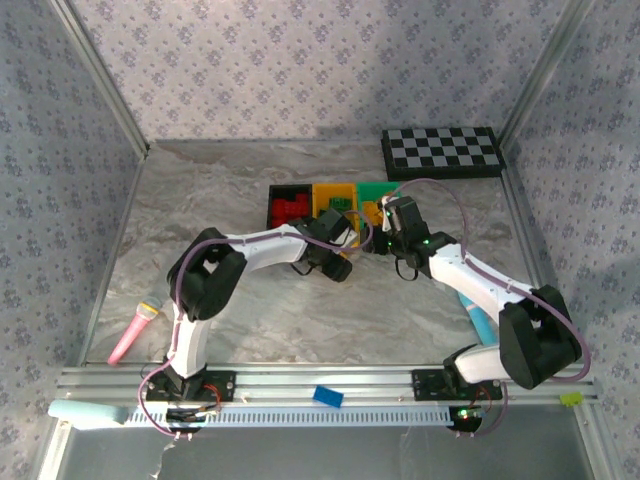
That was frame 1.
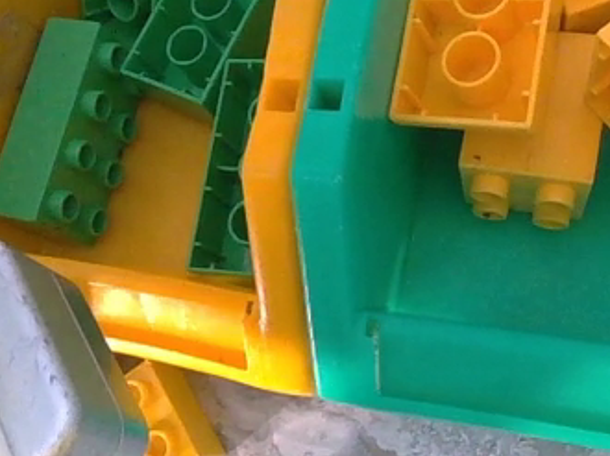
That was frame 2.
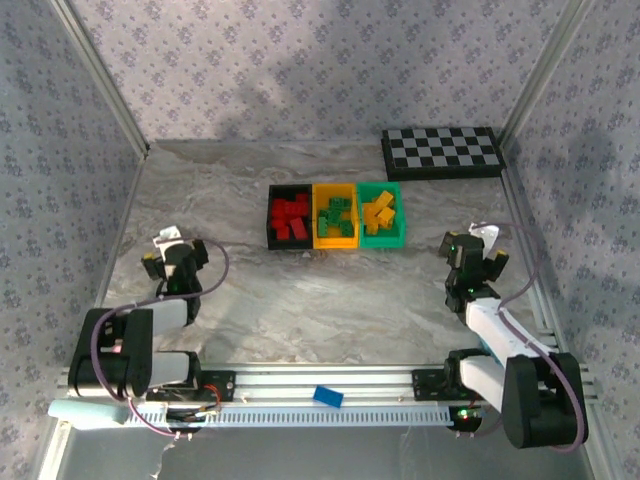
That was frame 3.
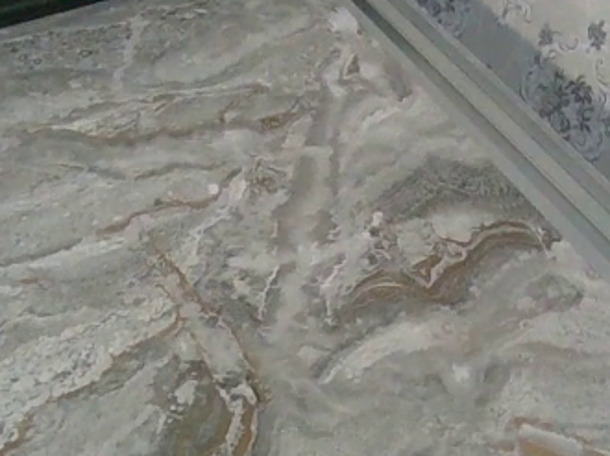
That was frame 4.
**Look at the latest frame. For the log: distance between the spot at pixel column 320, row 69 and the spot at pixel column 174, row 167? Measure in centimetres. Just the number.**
8.8

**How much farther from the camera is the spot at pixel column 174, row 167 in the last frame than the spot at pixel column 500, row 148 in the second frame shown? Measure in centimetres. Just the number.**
11.5

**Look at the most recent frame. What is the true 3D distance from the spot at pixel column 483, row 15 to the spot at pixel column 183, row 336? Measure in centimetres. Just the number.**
26.6

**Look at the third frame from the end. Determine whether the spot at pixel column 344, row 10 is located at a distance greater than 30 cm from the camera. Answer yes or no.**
No.

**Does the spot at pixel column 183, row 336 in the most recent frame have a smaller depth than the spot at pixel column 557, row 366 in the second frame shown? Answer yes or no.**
No.

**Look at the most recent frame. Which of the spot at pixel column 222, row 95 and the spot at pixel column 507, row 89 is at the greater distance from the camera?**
spot at pixel column 507, row 89

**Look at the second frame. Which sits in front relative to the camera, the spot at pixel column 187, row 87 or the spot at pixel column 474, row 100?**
spot at pixel column 474, row 100

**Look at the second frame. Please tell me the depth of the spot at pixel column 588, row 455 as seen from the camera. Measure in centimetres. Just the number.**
18.0

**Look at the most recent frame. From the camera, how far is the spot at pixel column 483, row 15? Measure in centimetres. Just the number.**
40.2

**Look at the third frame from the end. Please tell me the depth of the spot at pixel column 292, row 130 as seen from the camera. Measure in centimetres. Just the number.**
13.9

